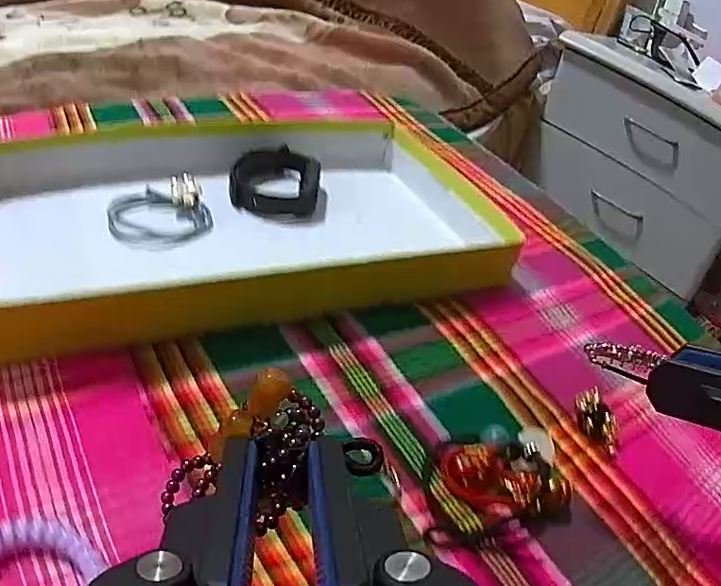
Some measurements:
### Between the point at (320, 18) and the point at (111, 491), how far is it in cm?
Somewhere around 98.3 cm.

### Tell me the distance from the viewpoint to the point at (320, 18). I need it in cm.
97.7 cm or so.

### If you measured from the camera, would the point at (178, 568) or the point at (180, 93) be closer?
The point at (178, 568) is in front.

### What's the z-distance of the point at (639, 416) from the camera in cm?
The camera is 27.6 cm from the point at (639, 416).

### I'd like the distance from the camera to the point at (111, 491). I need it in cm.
Estimated at 17.7 cm.

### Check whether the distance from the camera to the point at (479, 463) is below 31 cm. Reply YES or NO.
YES.

